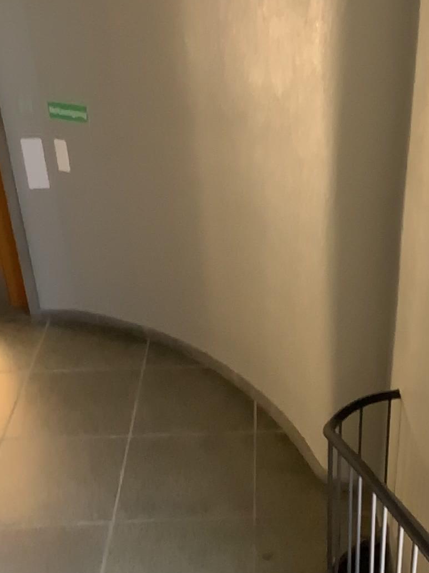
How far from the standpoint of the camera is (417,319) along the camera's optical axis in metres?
3.35

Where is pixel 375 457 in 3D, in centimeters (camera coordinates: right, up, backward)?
(72, -77, -394)

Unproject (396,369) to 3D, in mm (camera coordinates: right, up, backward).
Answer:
(731, -334, -3533)

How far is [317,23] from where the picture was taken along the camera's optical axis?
367 cm

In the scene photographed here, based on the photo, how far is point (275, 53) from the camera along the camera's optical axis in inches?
160

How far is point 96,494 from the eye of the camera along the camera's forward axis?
474 centimetres

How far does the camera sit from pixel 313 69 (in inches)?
149

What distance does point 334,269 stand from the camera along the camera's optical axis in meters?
3.98

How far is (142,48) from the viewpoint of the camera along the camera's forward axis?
5.07 m

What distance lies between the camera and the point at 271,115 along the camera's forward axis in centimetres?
425

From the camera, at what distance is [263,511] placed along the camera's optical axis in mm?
4515
